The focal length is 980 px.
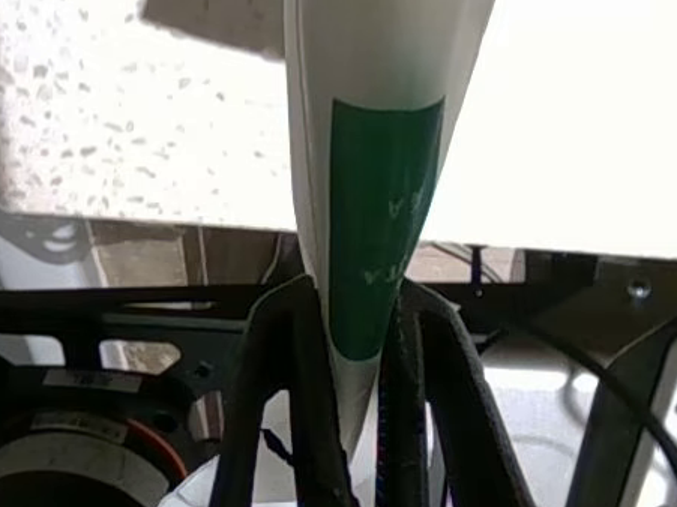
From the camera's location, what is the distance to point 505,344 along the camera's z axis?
382 mm

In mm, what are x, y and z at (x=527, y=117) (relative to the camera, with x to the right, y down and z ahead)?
(44, -32, 239)

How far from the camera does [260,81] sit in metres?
0.236

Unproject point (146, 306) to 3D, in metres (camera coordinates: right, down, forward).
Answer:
(-0.078, 0.021, 0.387)

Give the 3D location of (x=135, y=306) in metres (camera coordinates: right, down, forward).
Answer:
(-0.082, 0.021, 0.386)

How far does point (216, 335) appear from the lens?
38.5 cm

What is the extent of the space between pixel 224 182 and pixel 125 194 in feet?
0.096

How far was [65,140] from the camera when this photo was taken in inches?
9.98

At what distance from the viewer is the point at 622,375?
38.7 cm

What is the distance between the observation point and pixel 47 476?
35.9 cm

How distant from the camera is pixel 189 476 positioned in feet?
1.289

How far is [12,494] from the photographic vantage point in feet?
1.163

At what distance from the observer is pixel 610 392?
15.33 inches
